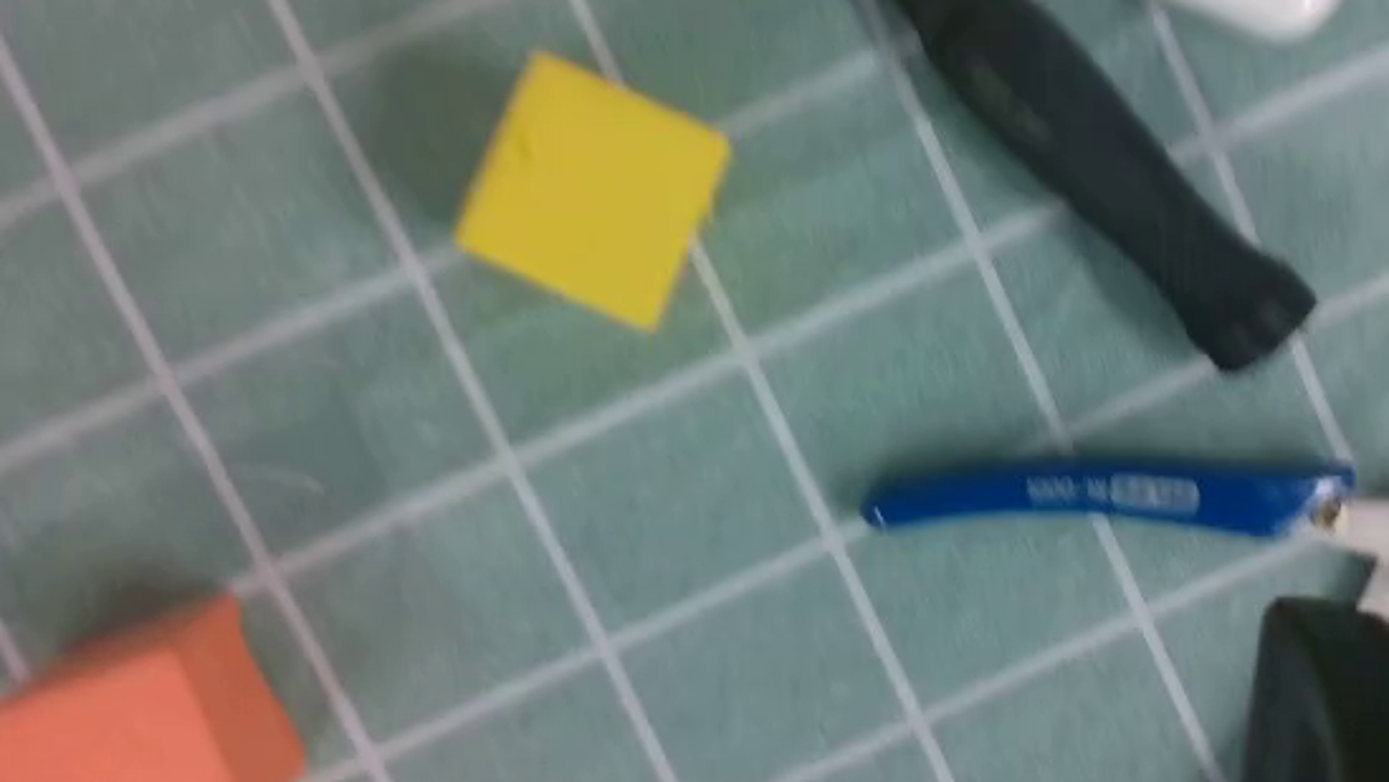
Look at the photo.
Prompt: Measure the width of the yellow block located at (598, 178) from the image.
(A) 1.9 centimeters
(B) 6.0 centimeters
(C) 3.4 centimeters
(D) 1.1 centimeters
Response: C

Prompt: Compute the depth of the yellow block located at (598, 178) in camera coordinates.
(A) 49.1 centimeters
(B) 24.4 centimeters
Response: B

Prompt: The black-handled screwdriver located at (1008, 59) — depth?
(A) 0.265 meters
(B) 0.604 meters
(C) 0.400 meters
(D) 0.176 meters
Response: A

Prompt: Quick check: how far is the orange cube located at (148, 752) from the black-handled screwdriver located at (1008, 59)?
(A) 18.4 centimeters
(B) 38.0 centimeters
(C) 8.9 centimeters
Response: A

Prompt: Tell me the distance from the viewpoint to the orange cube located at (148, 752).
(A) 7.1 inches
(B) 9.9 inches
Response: B

